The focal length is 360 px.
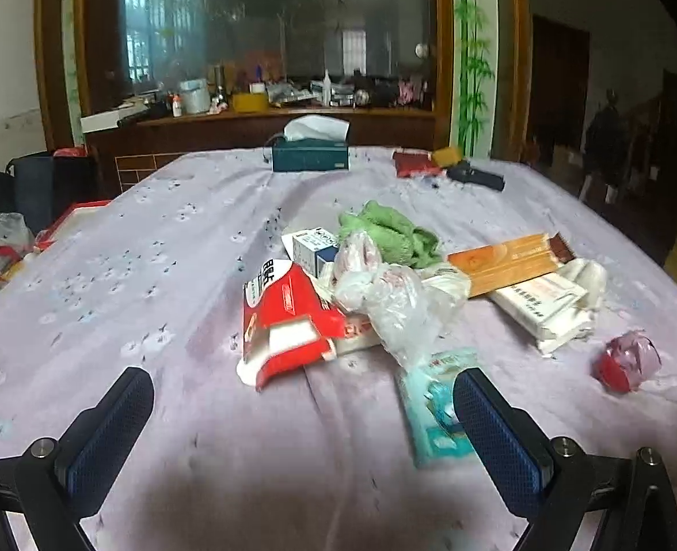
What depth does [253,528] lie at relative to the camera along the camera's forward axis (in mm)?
140

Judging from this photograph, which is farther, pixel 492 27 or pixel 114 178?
pixel 114 178

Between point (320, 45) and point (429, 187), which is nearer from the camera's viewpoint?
point (429, 187)

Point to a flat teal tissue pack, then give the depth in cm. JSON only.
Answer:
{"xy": [436, 412], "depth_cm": 18.7}

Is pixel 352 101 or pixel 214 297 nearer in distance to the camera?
pixel 214 297

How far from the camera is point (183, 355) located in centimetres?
22.9

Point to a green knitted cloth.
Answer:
(390,230)

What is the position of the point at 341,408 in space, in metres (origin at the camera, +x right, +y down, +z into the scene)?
(0.003, 0.082, 0.208)

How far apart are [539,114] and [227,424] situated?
510.9 centimetres

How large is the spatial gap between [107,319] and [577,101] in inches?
214.54

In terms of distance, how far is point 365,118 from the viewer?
37.04 inches

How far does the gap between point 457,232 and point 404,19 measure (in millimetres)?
886

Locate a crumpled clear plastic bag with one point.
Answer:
(392,298)

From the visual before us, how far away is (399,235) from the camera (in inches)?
11.70

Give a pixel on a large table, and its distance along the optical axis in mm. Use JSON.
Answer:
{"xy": [168, 252], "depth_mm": 379}

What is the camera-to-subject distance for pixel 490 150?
113.4cm

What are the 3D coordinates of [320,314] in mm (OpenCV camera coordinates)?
(-11, 24, 216)

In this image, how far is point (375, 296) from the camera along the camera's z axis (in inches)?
8.13

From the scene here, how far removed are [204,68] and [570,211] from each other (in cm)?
117.4

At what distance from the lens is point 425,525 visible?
143 millimetres

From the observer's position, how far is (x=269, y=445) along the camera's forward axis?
0.609 feet
